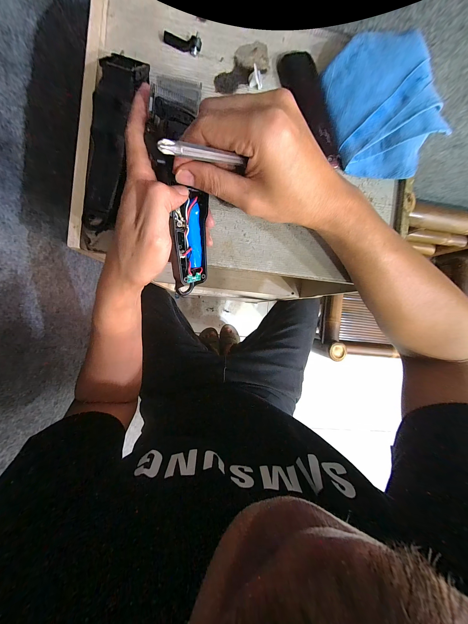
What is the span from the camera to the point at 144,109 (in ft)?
0.59

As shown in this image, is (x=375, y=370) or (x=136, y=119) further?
(x=375, y=370)

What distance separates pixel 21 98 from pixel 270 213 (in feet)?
1.38

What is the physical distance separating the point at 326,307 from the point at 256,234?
0.62m

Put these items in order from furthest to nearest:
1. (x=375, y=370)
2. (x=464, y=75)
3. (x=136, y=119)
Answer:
(x=375, y=370)
(x=464, y=75)
(x=136, y=119)

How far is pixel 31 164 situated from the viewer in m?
0.32

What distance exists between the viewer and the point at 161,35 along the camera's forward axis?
0.24 meters

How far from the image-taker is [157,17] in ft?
0.78

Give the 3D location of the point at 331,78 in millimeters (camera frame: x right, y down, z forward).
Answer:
(113, -270, 241)

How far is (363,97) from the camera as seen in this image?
0.23 m

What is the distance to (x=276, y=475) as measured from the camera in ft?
0.81

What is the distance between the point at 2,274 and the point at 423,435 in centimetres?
57.6

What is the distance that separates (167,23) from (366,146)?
0.881 ft

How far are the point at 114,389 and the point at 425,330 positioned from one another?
416 millimetres

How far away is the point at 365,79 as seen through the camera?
231 millimetres

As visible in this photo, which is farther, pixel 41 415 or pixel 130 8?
pixel 41 415

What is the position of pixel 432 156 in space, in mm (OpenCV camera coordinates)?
(434, -340, 457)

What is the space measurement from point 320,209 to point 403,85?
194mm

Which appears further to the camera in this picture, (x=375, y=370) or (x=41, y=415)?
(x=375, y=370)

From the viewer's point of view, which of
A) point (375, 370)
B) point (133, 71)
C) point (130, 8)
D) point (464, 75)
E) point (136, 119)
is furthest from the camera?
point (375, 370)

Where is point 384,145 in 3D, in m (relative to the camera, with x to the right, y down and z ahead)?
(0.179, -0.198, 0.248)

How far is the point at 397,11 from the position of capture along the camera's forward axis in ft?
0.84

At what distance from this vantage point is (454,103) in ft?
1.15
